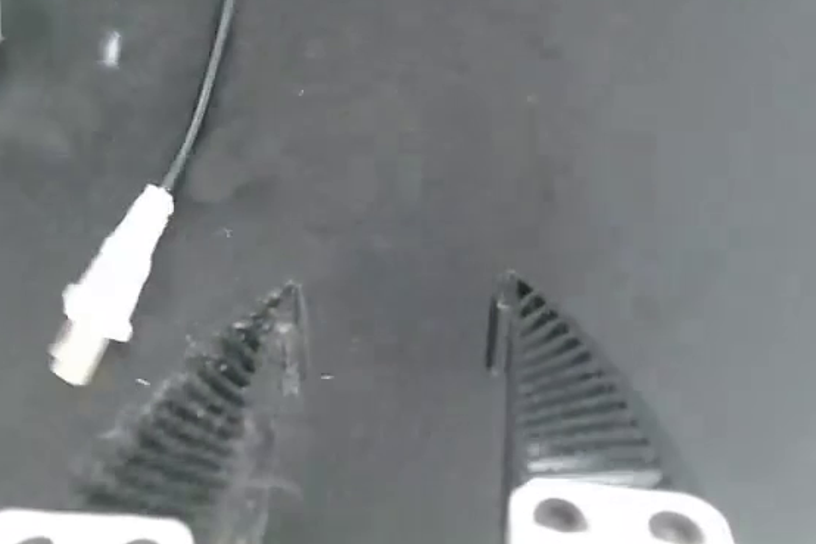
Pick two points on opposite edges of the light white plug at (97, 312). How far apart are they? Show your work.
Physical span: about 5.4 cm
Opposite edges: (74, 383), (135, 199)
Span in the image = sqrt((135 - 74)^2 + (383 - 199)^2) = 194 px
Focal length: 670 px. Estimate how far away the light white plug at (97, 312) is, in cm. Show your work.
Distance from the camera = focal length * physical span / span in the image = 670 * 5.4 / 194 = 18.6 cm
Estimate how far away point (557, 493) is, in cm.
7.8
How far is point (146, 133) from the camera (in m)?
0.18
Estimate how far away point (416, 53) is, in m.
0.21
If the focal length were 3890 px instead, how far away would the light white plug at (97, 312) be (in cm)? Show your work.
Distance from the camera = focal length * physical span / span in the image = 3890 * 5.4 / 194 = 108.3 cm
